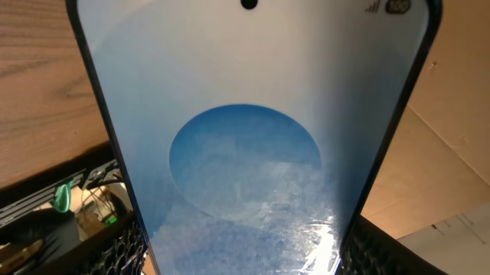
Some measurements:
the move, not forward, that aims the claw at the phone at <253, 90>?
Shift 0.3 cm to the right and 5.5 cm up.
